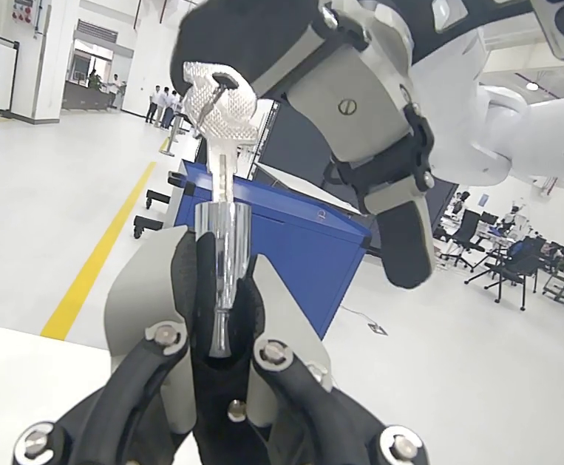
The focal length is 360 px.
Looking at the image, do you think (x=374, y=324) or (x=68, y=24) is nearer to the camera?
(x=374, y=324)

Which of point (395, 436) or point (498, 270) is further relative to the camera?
point (498, 270)

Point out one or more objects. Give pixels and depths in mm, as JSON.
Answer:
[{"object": "lock", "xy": [224, 234], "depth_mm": 113}]

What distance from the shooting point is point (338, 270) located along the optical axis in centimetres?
121.4

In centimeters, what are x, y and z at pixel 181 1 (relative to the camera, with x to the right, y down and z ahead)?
(-202.3, -469.9, 719.3)

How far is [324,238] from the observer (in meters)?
1.154

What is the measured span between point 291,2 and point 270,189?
4.184ft

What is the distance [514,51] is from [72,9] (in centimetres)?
761.1

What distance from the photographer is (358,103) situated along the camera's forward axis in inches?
7.25

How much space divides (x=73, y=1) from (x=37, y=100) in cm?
152.5

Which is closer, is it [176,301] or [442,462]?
[176,301]

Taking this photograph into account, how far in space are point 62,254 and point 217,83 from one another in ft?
7.115

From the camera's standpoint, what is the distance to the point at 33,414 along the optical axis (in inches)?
13.79

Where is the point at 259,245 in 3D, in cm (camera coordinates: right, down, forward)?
(-6.8, 4.1, 109.0)

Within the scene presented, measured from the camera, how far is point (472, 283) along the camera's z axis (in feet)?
17.722

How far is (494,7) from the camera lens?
20.2 cm

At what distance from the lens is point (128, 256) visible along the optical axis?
2.202 m

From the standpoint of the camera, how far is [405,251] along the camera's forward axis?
0.578 ft
